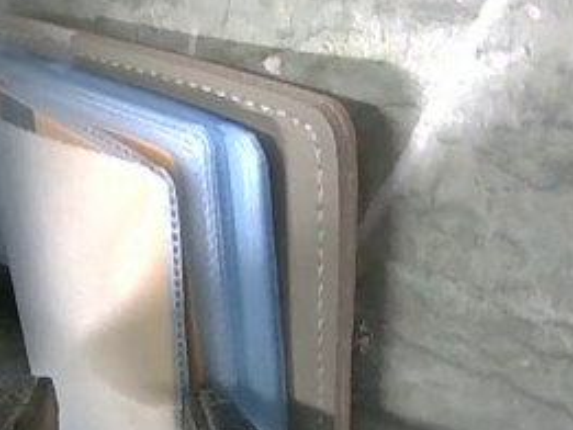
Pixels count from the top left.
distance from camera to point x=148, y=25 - 0.14m
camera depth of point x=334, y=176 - 0.12m
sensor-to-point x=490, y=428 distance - 0.12m
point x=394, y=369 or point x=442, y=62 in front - point x=442, y=62
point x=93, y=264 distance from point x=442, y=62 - 0.07m
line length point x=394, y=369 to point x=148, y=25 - 0.07m
